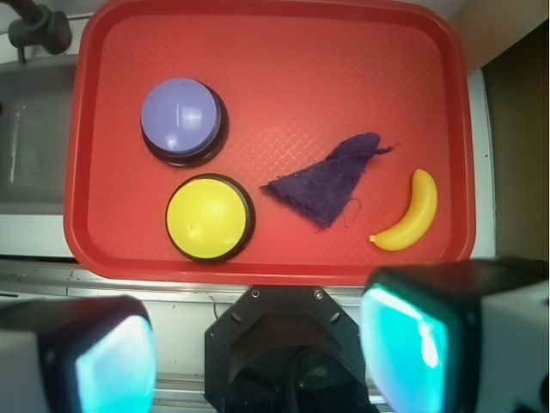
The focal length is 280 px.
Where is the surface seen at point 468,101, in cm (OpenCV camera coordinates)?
(21.7, -11.5, 28.0)

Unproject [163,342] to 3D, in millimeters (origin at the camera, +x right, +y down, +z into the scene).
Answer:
(-97, 130, 276)

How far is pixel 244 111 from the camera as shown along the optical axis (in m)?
0.29

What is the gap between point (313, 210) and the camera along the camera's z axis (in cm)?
27.8

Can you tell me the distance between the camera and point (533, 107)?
0.24m

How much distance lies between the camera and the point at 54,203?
28.9 centimetres

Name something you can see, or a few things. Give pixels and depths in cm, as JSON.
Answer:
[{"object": "pale lavender domed plastic push-button", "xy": [179, 115], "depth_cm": 25.1}, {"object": "red plastic tray", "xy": [344, 94], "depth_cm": 29.2}]

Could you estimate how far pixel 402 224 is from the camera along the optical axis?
274mm

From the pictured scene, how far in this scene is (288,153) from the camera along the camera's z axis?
0.940ft

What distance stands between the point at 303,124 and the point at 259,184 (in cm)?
7.7

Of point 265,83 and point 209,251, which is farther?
point 265,83

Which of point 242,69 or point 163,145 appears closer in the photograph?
point 163,145

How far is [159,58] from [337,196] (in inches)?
9.25

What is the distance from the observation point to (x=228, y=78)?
0.954 ft

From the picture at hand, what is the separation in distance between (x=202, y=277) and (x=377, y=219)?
18.1cm

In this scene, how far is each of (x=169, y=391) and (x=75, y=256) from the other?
162 millimetres

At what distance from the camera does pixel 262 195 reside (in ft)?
0.93
